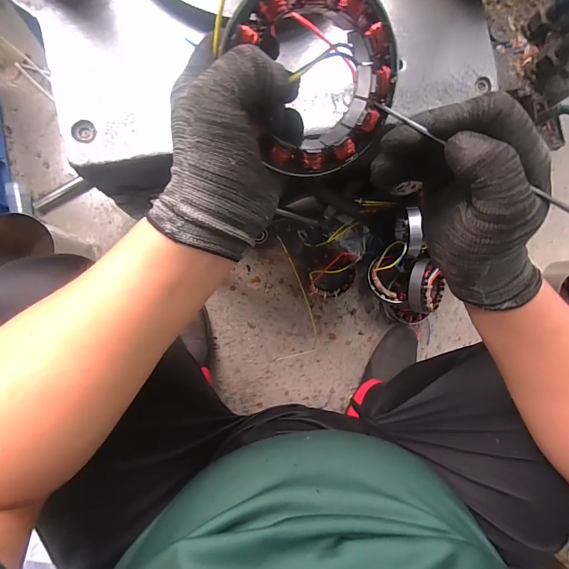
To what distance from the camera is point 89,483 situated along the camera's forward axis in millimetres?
332

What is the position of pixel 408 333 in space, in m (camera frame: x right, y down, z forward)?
(0.278, 0.110, 0.769)

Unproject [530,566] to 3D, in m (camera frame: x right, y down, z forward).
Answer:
(0.268, 0.307, 0.374)

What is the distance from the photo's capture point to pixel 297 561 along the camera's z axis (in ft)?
0.791

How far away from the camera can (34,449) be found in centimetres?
21.4

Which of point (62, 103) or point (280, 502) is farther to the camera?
point (62, 103)

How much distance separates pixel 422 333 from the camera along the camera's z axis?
2.694 feet

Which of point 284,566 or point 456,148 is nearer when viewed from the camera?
point 456,148

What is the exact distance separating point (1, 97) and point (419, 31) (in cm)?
81.1

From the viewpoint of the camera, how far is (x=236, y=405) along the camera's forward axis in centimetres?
76.5

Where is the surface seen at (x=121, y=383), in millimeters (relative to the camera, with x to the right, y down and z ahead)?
(-112, 68, 244)

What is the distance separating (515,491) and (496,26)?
1.951 feet

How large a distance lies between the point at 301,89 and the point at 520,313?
29.3cm

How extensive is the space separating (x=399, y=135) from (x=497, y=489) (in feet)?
1.240

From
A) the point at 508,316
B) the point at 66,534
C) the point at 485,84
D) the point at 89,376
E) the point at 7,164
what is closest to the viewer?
the point at 89,376

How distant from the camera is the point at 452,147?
212 millimetres

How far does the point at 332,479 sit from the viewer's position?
0.282 m

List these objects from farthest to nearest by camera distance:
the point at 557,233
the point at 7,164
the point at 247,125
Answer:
the point at 557,233 → the point at 7,164 → the point at 247,125

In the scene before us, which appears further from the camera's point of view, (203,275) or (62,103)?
(62,103)

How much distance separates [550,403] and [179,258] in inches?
12.31

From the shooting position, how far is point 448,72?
0.370 m

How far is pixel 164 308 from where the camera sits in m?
0.232

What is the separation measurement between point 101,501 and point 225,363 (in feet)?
1.420
